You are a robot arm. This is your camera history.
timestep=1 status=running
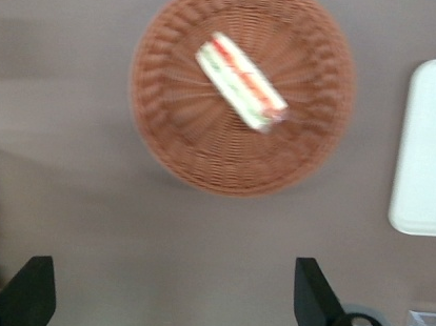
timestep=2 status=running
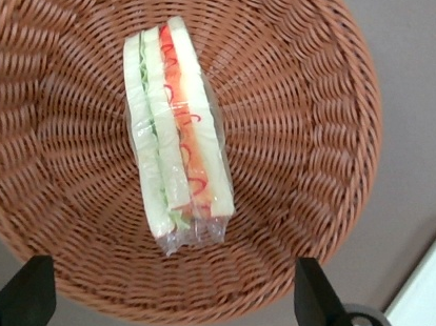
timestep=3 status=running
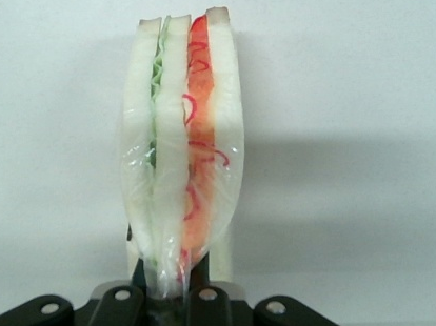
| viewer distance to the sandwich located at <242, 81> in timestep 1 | 49 centimeters |
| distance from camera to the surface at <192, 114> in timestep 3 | 14 centimeters |
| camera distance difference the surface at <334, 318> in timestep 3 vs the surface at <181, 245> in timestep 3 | 16 centimeters |
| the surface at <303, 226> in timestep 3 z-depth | 28 centimeters |
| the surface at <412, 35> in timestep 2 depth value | 32 centimeters |
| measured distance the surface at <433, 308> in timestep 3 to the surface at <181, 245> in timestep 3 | 24 centimeters |
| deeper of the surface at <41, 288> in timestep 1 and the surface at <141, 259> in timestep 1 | the surface at <141, 259> in timestep 1 |
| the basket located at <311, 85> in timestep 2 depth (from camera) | 32 centimeters |
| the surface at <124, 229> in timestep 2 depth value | 35 centimeters |
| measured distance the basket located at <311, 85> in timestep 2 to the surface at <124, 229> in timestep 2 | 19 centimeters |
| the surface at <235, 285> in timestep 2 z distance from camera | 33 centimeters |
